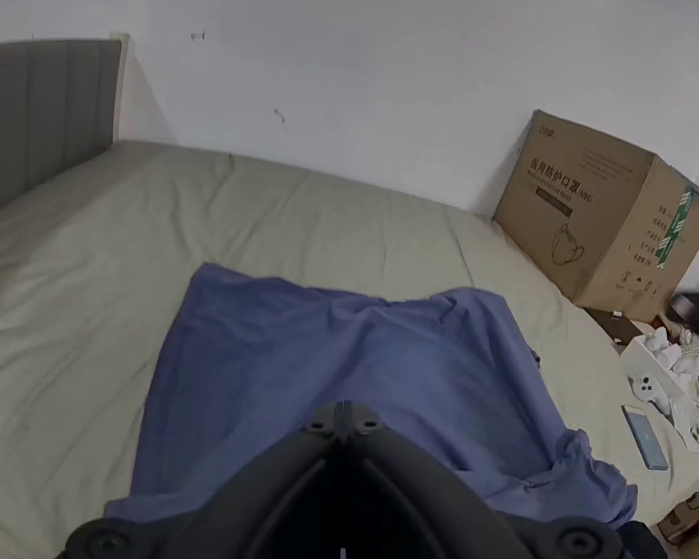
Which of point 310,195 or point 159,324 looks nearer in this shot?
point 159,324

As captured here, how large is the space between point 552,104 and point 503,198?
449 millimetres

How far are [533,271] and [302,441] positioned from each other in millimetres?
1061

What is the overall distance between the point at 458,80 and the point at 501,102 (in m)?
0.193

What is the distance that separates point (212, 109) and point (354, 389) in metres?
1.029

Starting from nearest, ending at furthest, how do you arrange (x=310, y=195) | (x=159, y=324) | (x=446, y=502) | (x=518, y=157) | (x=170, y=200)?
1. (x=446, y=502)
2. (x=159, y=324)
3. (x=170, y=200)
4. (x=310, y=195)
5. (x=518, y=157)

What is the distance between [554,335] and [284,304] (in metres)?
0.585

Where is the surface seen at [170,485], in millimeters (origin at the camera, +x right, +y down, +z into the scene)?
(-159, 187, 248)

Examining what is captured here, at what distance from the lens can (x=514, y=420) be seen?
42.6 centimetres

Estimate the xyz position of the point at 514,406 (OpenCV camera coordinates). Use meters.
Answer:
(0.240, 0.187, 0.446)

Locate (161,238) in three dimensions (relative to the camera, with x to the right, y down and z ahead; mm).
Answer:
(-339, -71, 559)

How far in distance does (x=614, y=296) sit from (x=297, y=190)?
1.022 metres

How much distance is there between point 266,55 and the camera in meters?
0.930

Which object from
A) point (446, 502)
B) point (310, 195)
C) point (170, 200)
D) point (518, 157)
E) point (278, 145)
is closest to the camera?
point (446, 502)

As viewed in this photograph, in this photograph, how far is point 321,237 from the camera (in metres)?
0.735

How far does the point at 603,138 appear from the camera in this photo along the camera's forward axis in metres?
0.806

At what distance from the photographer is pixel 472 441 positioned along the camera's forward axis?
1.256ft

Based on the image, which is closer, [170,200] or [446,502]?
[446,502]

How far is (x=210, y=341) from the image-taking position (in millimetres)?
408

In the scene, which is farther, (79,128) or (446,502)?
(79,128)

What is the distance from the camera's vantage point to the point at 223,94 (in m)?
0.983

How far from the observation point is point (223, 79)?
952 millimetres

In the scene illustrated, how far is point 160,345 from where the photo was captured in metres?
0.377
